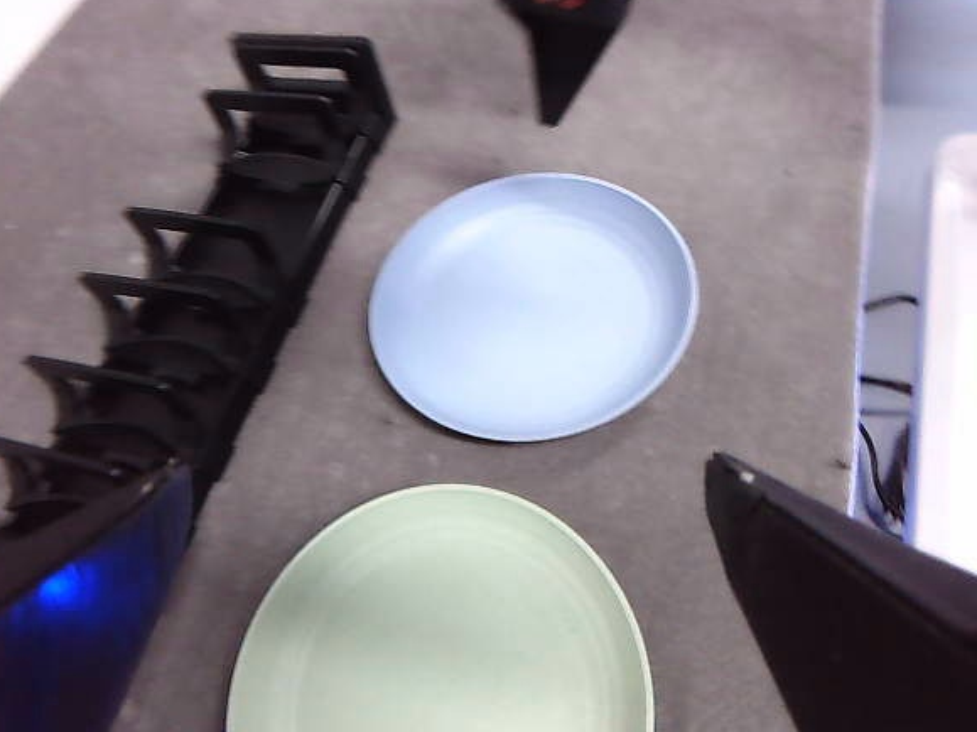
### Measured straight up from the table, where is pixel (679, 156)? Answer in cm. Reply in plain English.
It's 0 centimeters up.

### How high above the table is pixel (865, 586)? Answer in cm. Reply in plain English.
It's 32 centimeters up.

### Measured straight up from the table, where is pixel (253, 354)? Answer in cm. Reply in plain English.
It's 2 centimeters up.

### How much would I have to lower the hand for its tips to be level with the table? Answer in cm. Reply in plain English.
The drop is 28 centimeters.

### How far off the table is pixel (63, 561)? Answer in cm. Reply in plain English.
Its height is 34 centimeters.

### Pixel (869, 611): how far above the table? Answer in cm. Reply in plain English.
Its height is 32 centimeters.

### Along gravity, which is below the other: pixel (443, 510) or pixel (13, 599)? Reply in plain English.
Pixel (443, 510) is lower.

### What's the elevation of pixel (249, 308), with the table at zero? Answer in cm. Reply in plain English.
It's 3 centimeters up.

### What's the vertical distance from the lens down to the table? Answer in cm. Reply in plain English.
The camera is at 41 centimeters.

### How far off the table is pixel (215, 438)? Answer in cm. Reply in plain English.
It's 2 centimeters up.

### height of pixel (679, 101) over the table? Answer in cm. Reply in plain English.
It's 0 centimeters up.

